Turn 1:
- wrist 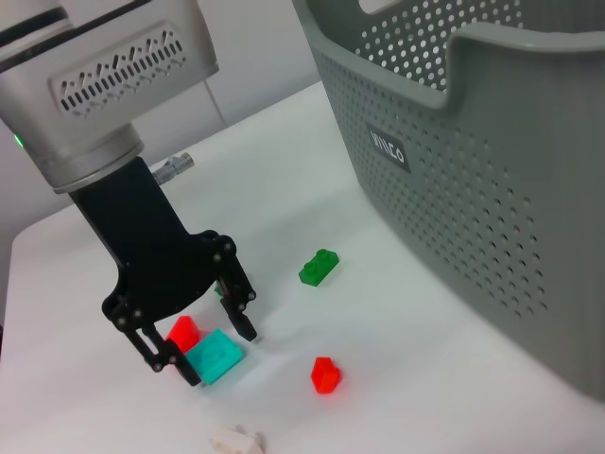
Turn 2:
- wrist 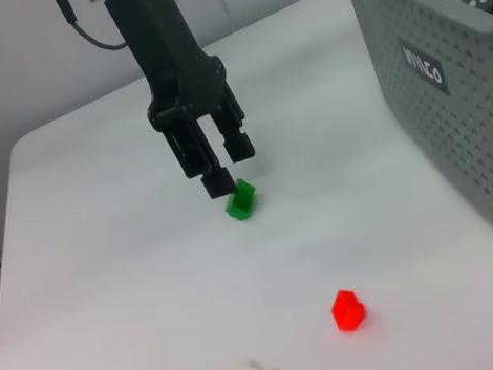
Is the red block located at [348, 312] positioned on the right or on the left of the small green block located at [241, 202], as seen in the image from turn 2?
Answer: right
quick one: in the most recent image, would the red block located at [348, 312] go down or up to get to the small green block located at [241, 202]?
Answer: up
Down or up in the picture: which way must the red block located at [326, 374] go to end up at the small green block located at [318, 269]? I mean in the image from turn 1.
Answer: up
